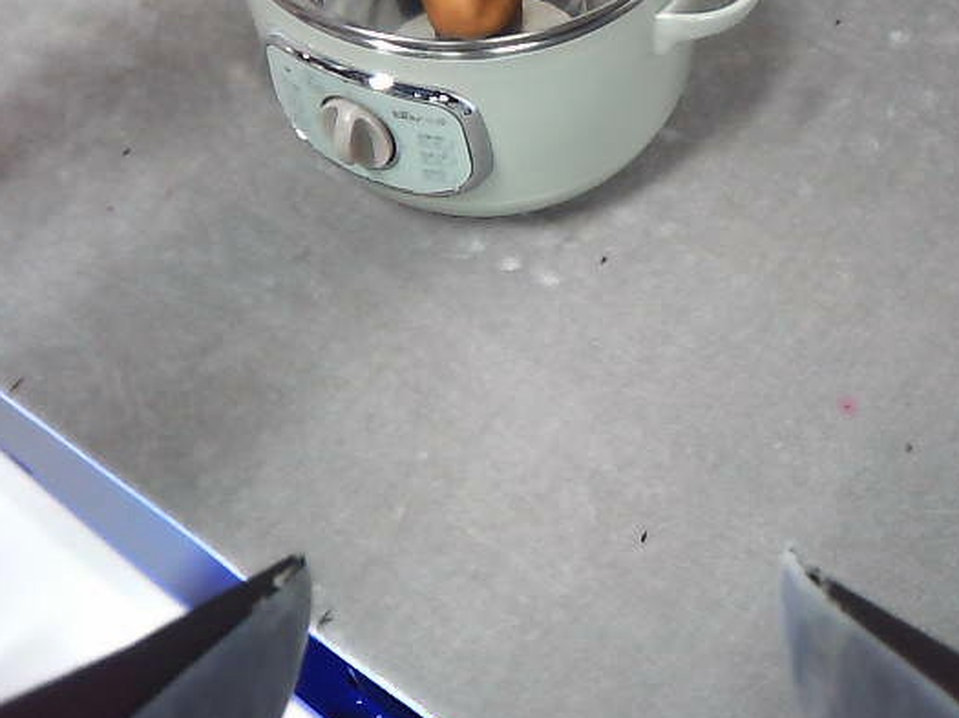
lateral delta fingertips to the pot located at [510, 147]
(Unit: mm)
left: 23mm

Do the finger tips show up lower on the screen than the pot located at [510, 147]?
yes

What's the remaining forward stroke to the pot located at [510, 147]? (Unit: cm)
31.9cm

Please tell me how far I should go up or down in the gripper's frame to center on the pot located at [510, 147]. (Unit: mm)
up: 49mm

